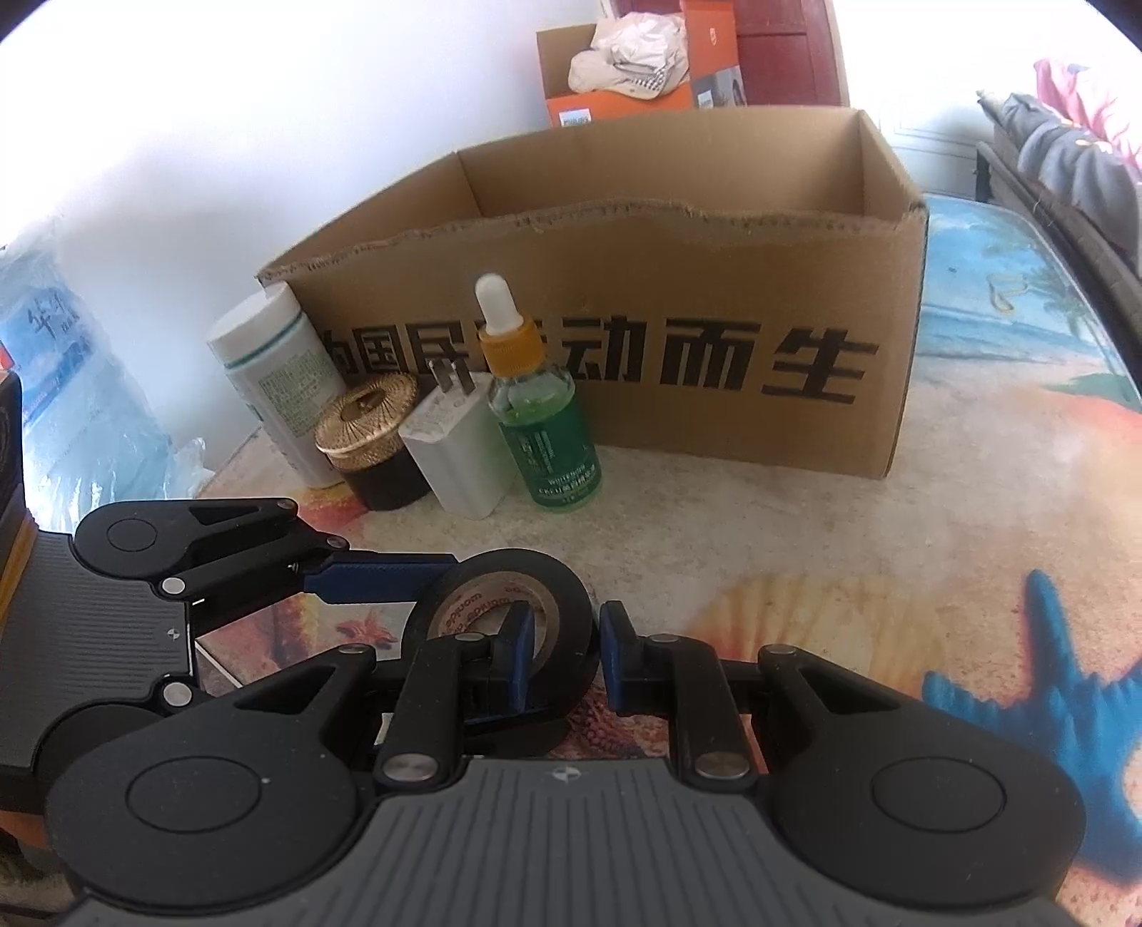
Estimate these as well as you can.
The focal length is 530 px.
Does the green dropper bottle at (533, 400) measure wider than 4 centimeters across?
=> no
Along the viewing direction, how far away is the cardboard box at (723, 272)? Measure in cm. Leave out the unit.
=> 14.6
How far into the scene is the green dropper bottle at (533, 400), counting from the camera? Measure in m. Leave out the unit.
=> 0.180
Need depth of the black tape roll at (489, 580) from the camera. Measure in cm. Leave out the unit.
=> 16.0
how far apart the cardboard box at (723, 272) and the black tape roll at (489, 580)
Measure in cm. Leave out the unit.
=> 11.8
